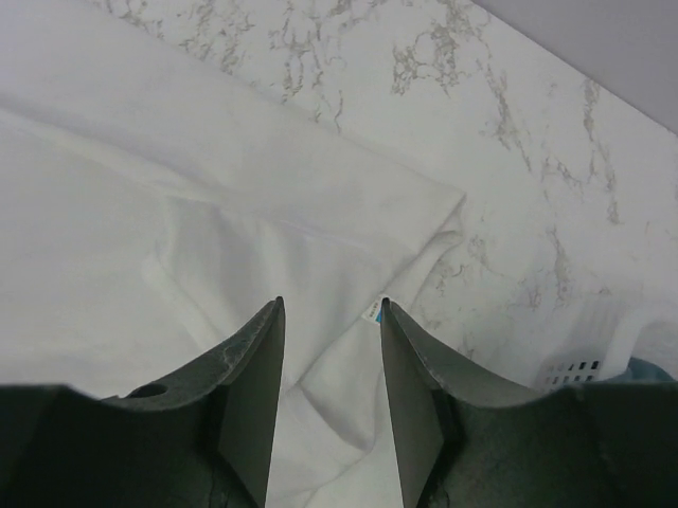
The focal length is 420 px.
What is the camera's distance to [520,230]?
0.364 m

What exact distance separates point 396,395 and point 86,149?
0.966 ft

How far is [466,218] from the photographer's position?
35.5 centimetres

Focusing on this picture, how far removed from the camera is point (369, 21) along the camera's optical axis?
1.219ft

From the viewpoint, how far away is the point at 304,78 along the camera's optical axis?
0.347 metres

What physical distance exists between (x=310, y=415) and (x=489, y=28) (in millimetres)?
390

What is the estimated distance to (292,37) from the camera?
1.155 feet

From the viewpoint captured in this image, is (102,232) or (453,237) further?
(453,237)

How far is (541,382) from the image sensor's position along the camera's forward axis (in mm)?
326

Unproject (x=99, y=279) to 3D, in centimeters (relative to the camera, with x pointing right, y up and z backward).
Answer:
(-16.4, -1.7, -28.3)

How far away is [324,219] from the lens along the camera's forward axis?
0.327 m

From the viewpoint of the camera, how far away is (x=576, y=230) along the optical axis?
0.377 metres

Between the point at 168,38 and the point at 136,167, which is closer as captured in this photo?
the point at 136,167

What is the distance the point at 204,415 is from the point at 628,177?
46.8cm

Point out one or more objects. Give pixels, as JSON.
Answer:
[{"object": "small label", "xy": [373, 312]}]

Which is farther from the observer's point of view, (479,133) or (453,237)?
(479,133)

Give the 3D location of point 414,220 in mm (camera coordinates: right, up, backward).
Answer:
(64, 28, -344)

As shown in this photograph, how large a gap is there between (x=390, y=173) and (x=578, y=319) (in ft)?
0.687
